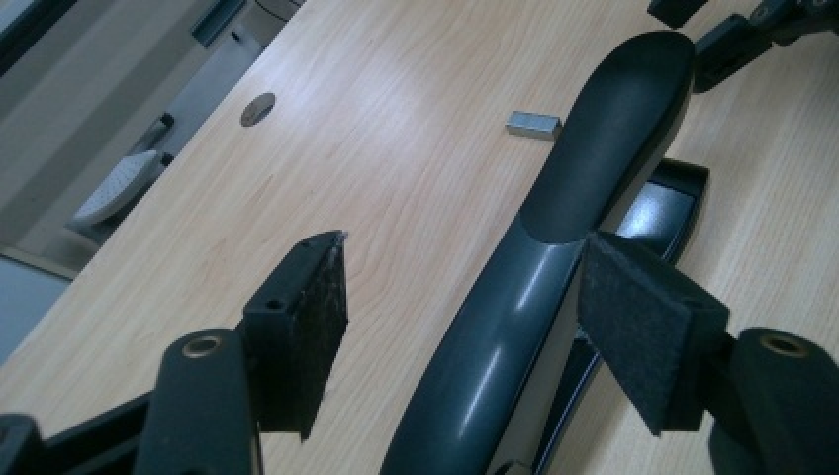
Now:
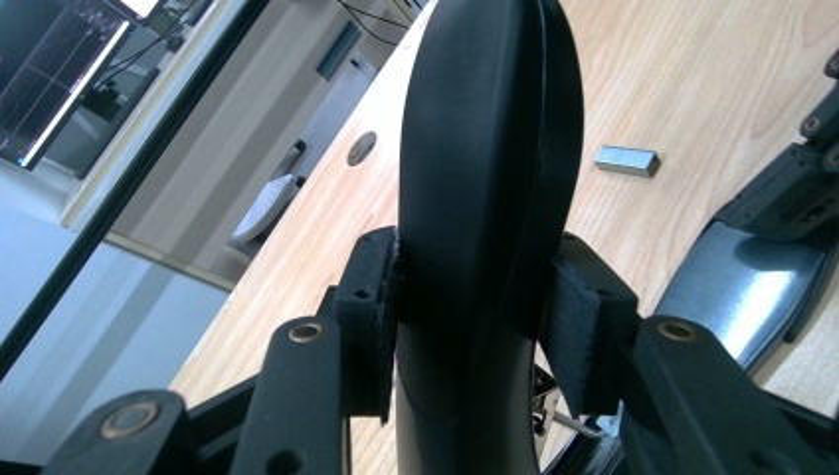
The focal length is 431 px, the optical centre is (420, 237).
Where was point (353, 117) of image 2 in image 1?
[246, 78]
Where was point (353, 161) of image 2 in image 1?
[247, 122]
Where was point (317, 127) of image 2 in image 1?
[189, 101]
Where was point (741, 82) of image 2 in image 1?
hidden
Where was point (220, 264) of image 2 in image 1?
[56, 248]
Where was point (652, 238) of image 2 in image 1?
hidden
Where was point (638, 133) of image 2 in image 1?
[543, 103]
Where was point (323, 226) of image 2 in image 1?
[211, 189]
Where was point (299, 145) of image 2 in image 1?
[166, 119]
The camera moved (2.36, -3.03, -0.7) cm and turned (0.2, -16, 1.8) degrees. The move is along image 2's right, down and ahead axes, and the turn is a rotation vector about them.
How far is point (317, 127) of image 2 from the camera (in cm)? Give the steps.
Match in image 1: (189, 101)
Lens distortion: small
Without the rotation = (189, 101) rotated by (-0.2, 16, -1.8) degrees = (323, 121)
Disparity in x = 323 - 317 = 6 px, too small to triangulate
Depth by eye ≈ 221.3 cm
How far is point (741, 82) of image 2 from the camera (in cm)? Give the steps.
Match in image 1: hidden, so can't triangulate
Depth by eye ≈ 24.5 cm
